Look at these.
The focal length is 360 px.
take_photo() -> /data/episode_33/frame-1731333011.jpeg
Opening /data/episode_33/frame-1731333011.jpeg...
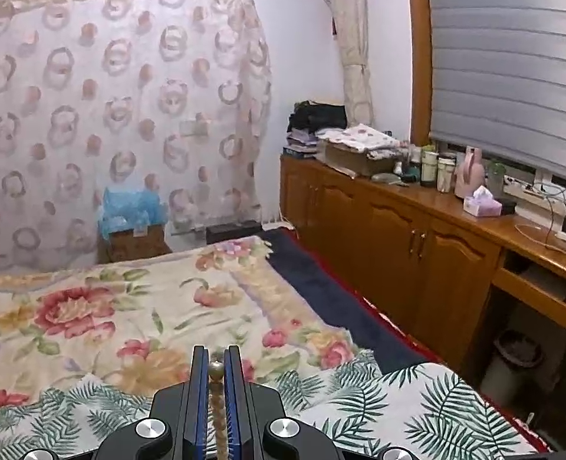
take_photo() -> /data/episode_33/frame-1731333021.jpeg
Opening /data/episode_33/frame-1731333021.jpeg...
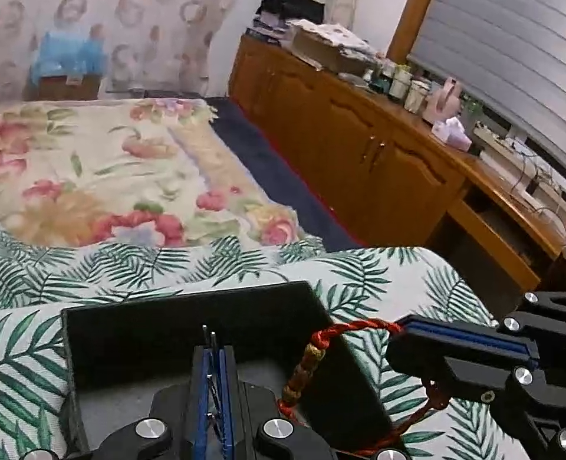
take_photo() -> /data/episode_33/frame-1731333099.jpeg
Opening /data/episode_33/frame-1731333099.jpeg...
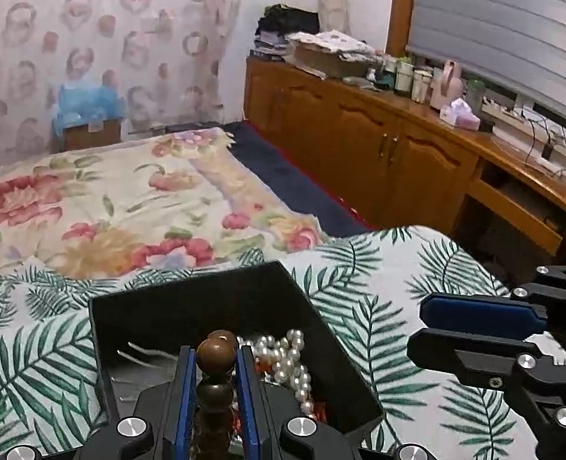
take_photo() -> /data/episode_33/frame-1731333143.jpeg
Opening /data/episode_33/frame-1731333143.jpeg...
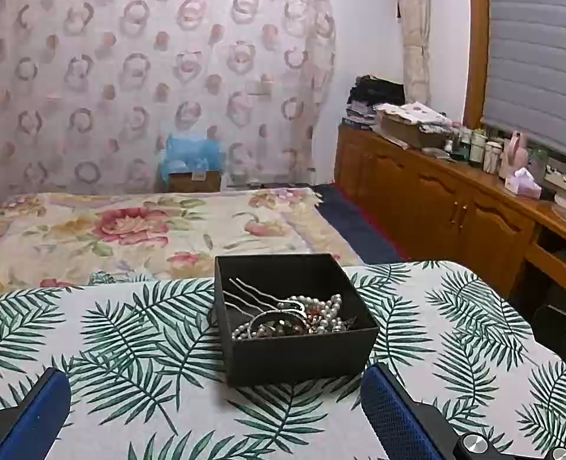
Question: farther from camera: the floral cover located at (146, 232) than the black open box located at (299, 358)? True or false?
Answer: True.

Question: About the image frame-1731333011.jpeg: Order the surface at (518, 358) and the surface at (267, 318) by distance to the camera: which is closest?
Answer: The surface at (267, 318).

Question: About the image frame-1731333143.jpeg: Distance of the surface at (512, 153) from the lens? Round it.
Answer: 1.4 meters.

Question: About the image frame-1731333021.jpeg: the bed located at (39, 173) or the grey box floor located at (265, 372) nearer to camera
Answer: The grey box floor.

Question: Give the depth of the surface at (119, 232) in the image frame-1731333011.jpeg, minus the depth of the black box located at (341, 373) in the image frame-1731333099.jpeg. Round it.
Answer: 1.6 meters.

